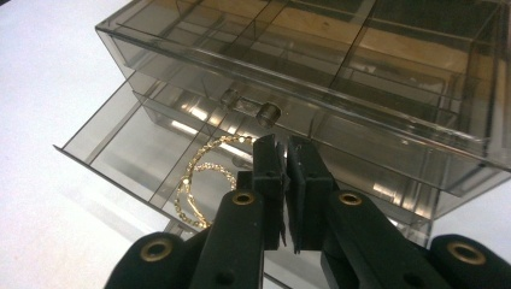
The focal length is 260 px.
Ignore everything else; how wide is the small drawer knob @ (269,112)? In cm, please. 1.3cm
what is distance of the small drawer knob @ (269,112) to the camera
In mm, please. 142mm
